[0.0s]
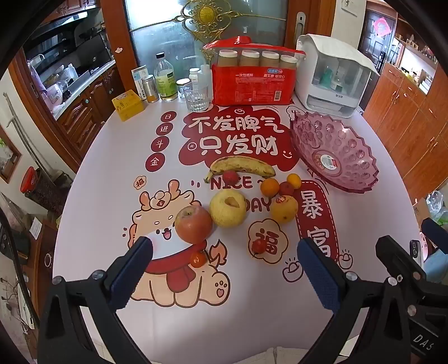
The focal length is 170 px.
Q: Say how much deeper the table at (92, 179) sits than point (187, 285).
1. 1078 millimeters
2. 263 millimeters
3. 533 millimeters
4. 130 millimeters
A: 4
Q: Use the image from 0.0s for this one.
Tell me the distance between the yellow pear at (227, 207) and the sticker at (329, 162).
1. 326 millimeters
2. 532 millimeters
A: 1
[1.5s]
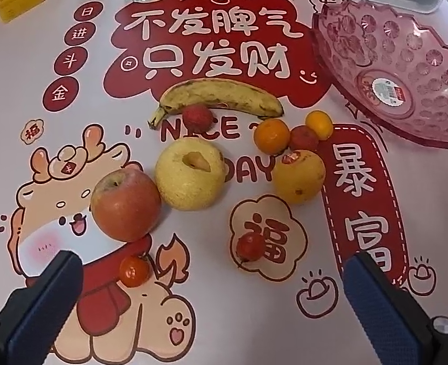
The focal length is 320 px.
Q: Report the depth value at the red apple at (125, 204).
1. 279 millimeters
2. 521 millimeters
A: 1
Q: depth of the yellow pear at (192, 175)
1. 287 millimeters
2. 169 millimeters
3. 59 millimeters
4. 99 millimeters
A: 1
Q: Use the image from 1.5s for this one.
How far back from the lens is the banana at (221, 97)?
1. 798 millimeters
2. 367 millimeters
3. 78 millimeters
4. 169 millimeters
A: 2
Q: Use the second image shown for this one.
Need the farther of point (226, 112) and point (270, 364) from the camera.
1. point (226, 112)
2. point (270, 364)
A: 1
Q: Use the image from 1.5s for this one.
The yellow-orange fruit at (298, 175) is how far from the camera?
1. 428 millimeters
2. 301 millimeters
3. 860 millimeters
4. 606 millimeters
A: 2
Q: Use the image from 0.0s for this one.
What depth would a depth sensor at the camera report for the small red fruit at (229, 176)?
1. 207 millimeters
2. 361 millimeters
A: 2
